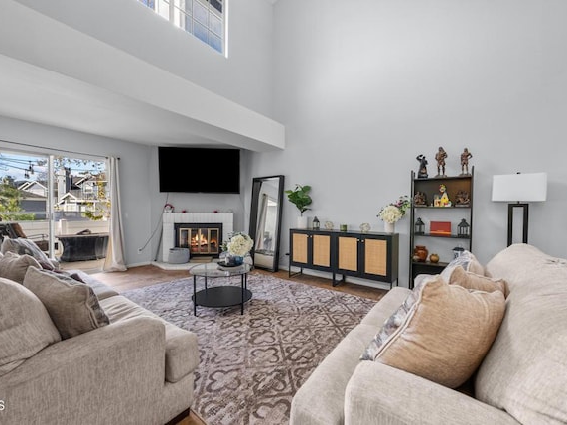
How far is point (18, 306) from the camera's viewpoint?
101cm

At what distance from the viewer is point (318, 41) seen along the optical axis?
15.4ft

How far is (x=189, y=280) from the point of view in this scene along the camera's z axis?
4.16 m

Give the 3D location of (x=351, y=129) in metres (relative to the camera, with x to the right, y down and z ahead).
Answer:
(1.09, -1.34, 4.29)

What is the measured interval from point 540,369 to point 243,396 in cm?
151

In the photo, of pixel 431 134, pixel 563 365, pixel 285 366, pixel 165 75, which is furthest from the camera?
pixel 431 134

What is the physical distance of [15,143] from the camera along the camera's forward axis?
3809 mm

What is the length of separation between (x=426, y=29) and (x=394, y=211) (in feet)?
8.33

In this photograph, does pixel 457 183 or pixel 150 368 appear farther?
pixel 457 183

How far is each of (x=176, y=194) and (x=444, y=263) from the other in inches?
196

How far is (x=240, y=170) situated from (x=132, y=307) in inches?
162

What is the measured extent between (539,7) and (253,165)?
455cm

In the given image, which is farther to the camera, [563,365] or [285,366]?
[285,366]

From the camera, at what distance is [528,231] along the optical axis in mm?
3072

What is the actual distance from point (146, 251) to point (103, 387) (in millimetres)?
4774

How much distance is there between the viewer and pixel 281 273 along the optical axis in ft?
15.7

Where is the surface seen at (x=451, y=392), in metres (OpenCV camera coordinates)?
(0.50, 0.54, 0.80)

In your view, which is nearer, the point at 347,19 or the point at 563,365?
the point at 563,365

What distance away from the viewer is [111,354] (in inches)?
44.9

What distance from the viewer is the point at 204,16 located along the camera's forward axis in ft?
13.9

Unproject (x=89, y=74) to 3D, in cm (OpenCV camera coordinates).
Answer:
(-180, -128, 244)

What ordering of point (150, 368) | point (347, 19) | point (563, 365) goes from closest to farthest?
point (563, 365) < point (150, 368) < point (347, 19)

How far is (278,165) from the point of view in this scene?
516cm
